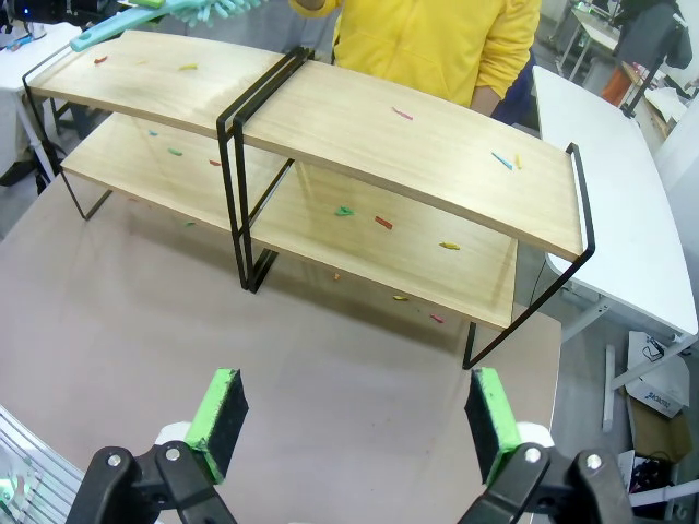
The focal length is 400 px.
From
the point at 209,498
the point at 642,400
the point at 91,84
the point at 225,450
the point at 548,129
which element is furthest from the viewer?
the point at 642,400

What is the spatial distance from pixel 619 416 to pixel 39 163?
3088 millimetres

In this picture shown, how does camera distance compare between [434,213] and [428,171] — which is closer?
[428,171]

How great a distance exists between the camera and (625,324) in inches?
66.94

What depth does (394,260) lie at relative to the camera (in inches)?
21.69

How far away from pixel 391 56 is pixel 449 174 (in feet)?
1.342

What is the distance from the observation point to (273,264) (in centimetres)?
70.7

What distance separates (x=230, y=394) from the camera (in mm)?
121

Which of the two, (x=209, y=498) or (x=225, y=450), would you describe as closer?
(x=209, y=498)

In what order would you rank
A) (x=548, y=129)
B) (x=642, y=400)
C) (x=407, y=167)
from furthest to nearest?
(x=642, y=400) > (x=548, y=129) > (x=407, y=167)

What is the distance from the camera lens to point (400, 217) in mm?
597

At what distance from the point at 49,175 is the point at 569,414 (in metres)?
2.648

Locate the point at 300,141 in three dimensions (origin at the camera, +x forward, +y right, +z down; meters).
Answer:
(0.392, -0.051, -0.134)

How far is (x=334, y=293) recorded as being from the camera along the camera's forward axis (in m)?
0.693

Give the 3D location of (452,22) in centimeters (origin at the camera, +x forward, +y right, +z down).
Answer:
(57.9, 18.0, -43.5)

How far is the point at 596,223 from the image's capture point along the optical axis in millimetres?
902

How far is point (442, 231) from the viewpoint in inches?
23.39

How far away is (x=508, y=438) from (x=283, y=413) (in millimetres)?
526

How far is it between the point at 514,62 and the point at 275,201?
52.8 cm

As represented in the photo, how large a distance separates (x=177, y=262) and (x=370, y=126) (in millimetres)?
450

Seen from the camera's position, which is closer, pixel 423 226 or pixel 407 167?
pixel 407 167

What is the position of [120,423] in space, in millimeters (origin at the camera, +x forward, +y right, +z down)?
(512, -359, 240)

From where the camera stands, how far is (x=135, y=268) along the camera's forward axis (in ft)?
2.161
